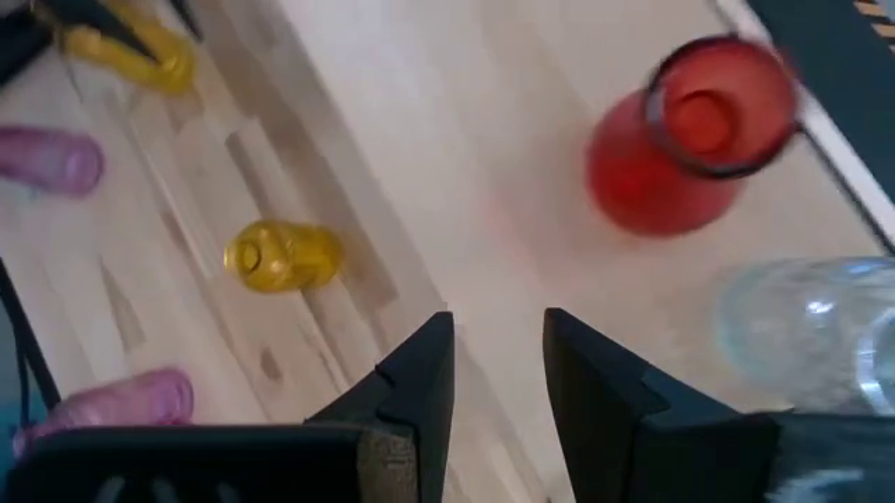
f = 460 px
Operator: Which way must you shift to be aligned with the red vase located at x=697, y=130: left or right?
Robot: right
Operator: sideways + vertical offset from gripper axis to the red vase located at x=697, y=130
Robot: right by 7.0 cm; up by 4.1 cm
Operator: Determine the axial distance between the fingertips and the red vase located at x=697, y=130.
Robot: 6.1 cm
